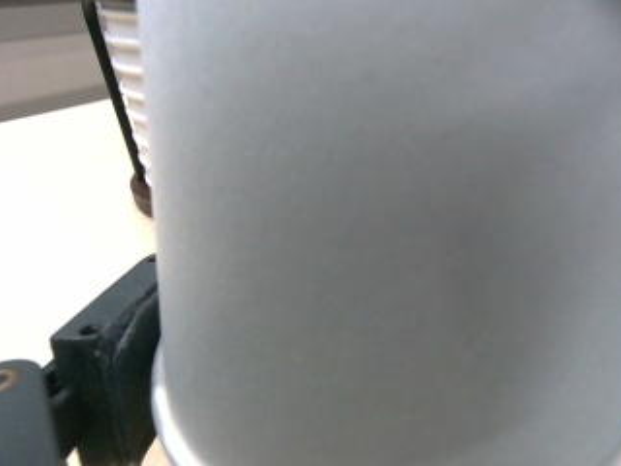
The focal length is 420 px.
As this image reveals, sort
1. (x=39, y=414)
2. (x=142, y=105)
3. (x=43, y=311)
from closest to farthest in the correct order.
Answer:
(x=39, y=414) < (x=43, y=311) < (x=142, y=105)

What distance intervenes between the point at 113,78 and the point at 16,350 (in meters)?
0.158

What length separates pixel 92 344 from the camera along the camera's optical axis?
63 mm

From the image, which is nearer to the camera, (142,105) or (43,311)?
(43,311)

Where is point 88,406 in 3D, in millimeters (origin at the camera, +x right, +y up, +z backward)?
(-33, -26, -66)

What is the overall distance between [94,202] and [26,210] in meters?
0.043

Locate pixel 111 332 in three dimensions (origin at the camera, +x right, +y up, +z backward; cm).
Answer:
(-3.0, -1.5, -6.6)

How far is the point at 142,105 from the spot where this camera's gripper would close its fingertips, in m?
0.197

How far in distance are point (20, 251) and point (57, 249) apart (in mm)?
20

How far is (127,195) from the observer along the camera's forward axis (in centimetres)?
31.2

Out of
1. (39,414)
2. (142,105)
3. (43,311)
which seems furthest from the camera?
(142,105)

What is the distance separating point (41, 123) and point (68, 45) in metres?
1.243

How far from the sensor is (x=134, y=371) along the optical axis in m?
0.070

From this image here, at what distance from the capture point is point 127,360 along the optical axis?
0.068m

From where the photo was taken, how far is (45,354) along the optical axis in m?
0.194

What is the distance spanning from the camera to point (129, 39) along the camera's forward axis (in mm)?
231

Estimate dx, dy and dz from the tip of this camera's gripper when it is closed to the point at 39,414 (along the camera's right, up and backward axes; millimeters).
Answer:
(-54, -16, 56)

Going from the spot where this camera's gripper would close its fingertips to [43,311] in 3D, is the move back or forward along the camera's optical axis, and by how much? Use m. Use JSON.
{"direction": "forward", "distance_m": 0.104}

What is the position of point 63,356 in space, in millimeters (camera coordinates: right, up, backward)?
(-36, -18, -64)

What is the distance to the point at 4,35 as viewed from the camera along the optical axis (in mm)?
1353

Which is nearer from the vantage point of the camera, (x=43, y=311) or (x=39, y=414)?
(x=39, y=414)

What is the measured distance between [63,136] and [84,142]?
0.106 feet

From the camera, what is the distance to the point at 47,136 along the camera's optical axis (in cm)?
41.9

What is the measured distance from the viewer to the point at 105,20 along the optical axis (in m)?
0.236

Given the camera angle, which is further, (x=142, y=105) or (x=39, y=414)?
(x=142, y=105)
